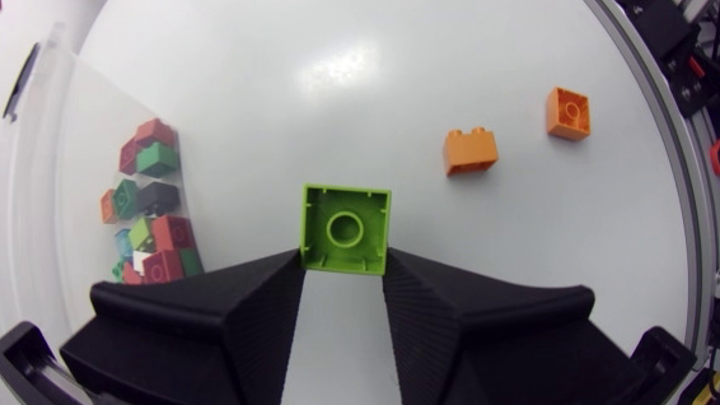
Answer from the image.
Which one is farther, camera-wise: the oblong orange plastic brick at pixel <468, 150> or the surface at <369, 106>? -> The surface at <369, 106>.
Which one is farther, camera-wise: the square orange plastic brick at pixel <569, 112> or the surface at <401, 49>? -> The surface at <401, 49>.
Which one is farther, camera-wise: the surface at <450, 238> or the surface at <215, 8>? -> The surface at <215, 8>.
Which one is farther, camera-wise: the surface at <411, 226> or the surface at <193, 119>? -> The surface at <193, 119>.
How far from the camera would you say the surface at <224, 176> is? -> 232 mm.
Using depth, how far is the surface at <193, 119> from the surface at <450, 238>? -> 260 mm.
